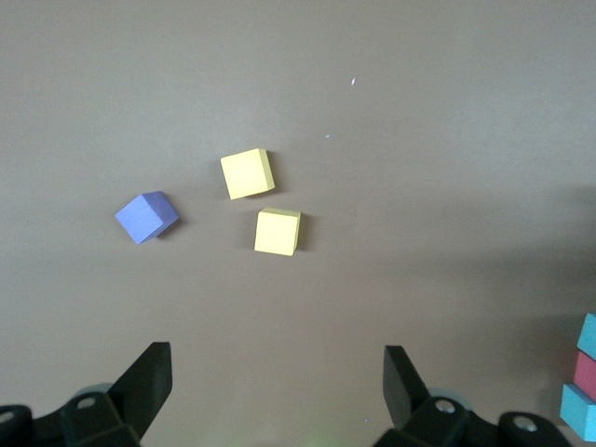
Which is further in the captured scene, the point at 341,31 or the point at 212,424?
the point at 212,424

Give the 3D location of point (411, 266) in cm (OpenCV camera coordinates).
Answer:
(18.4, 6.5, 60.1)

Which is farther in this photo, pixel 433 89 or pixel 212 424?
pixel 212 424

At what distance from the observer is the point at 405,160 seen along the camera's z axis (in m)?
0.57

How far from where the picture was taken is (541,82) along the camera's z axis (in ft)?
1.75

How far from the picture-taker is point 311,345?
642mm

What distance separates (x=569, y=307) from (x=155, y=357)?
67.6 centimetres

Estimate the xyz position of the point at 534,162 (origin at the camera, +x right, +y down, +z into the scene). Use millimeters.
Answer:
(361, -101, 554)

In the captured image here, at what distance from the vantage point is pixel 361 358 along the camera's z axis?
0.64 metres

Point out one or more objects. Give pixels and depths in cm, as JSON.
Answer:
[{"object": "yellow blocks", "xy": [248, 173], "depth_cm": 54.0}]

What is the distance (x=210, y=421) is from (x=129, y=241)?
37.6 cm

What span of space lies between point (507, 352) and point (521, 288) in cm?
11.6

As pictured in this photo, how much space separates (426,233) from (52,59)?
0.69m

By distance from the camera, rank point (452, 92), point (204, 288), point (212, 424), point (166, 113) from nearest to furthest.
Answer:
point (452, 92)
point (166, 113)
point (204, 288)
point (212, 424)

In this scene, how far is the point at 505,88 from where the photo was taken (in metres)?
0.54

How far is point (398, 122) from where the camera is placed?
0.56m

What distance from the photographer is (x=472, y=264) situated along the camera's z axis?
1.935 feet

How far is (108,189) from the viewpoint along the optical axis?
629 millimetres
